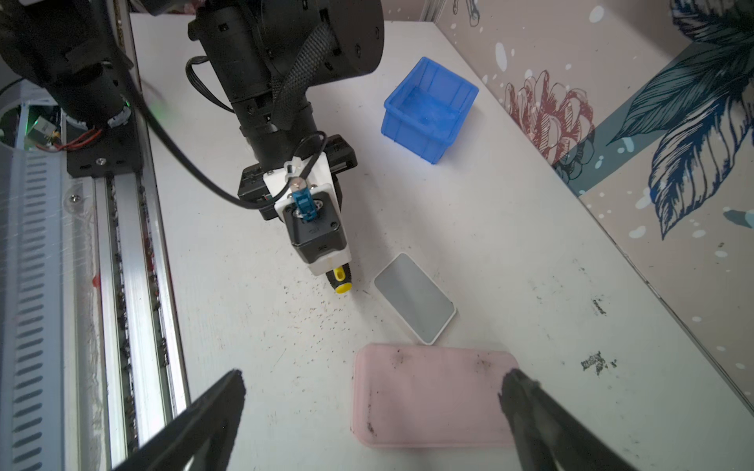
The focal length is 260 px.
Any pink tray in view? Return a boolean. True
At which pixel can you see any bin, and how far away, in millimetres? If something is missing from the image, reply 'N/A'. (410, 132), 463 mm
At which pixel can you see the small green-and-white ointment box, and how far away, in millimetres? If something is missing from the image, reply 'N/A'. N/A
